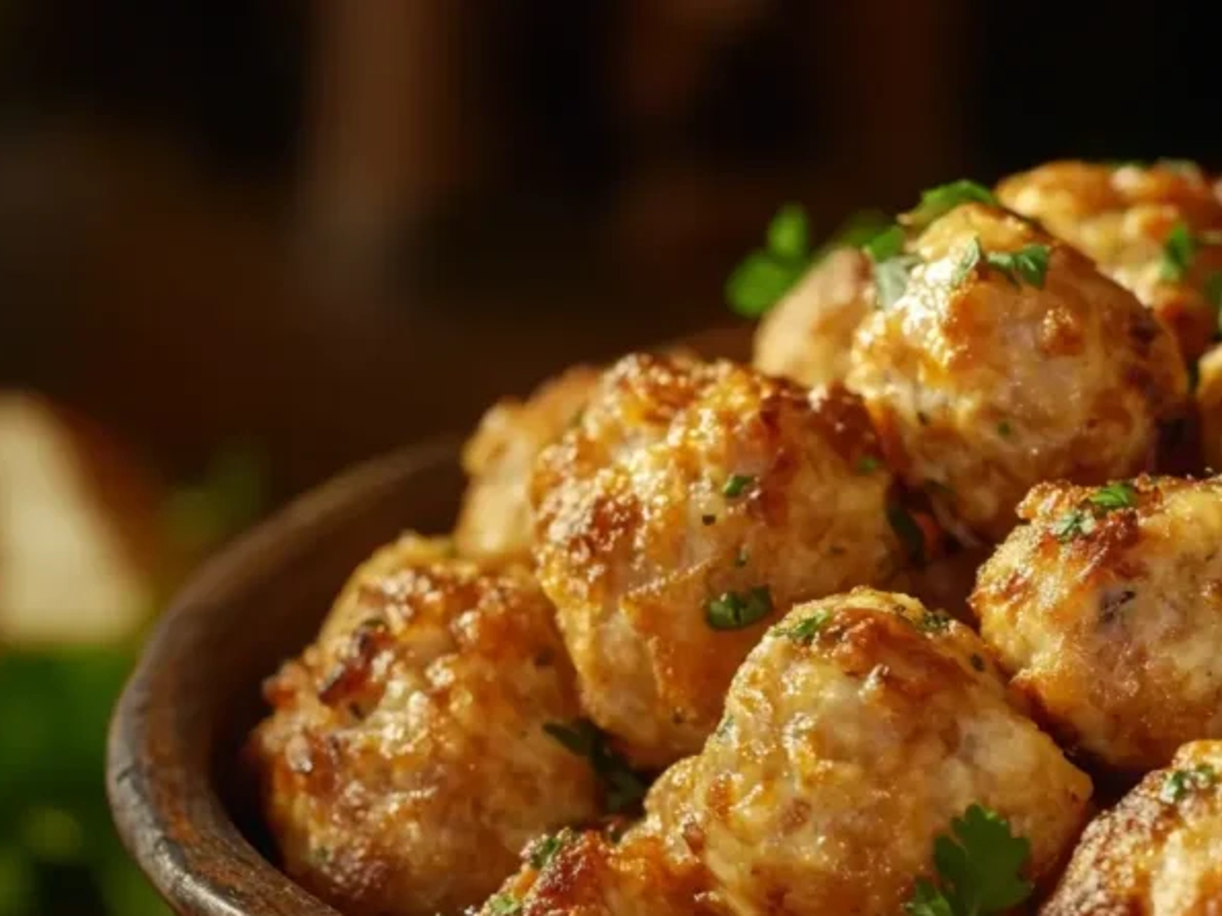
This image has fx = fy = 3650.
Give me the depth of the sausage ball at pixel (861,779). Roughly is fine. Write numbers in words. thirty-five centimetres
